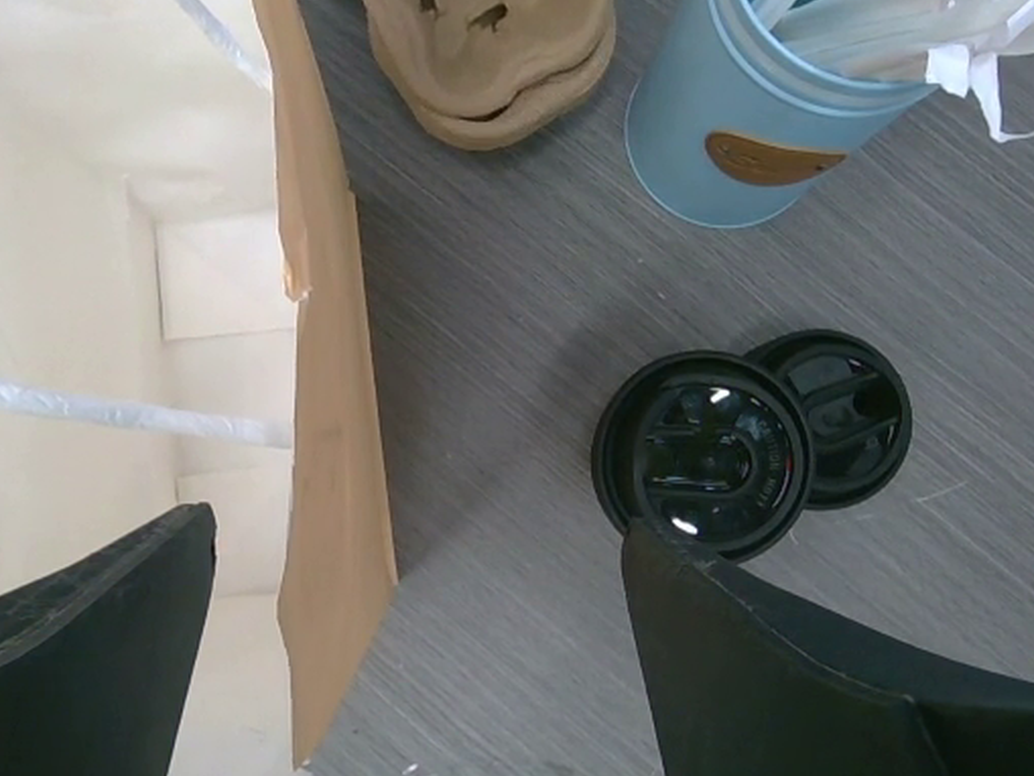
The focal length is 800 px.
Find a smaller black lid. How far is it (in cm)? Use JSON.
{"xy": [854, 397], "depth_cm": 37.7}
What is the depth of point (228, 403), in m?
0.423
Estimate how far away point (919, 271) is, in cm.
41.8
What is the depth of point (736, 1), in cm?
27.3
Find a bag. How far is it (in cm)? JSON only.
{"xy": [63, 173], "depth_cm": 32.1}
